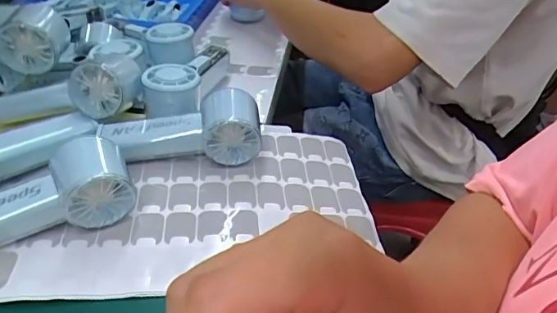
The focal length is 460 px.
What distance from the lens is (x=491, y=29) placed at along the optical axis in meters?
0.49

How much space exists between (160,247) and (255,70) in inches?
11.82

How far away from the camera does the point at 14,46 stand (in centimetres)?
44.0

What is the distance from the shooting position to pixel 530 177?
0.30 meters

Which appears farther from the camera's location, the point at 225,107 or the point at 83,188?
the point at 225,107

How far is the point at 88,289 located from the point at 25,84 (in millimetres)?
288

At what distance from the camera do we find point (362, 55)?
1.540 ft

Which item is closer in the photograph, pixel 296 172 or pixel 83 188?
pixel 83 188

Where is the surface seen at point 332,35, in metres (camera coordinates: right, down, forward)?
(0.055, -0.122, 0.463)

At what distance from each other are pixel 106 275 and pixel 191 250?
0.06 metres

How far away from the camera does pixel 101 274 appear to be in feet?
1.11

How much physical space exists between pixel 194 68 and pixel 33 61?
0.16 metres

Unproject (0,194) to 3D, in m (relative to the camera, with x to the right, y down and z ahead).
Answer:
(-0.214, 0.029, 0.351)

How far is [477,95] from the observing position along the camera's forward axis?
619mm

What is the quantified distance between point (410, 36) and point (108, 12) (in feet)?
1.47

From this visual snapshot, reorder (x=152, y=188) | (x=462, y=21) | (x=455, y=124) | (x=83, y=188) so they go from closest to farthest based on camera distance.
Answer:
(x=83, y=188) < (x=152, y=188) < (x=462, y=21) < (x=455, y=124)

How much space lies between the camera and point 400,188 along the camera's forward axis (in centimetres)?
77.4

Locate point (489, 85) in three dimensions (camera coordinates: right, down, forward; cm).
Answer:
(28.2, -9.5, 61.2)

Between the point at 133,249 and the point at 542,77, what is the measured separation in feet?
1.91

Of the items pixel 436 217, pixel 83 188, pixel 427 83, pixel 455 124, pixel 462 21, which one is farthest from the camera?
pixel 436 217

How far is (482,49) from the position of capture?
0.51 meters

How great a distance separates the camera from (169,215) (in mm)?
390

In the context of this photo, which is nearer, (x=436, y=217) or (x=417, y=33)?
(x=417, y=33)
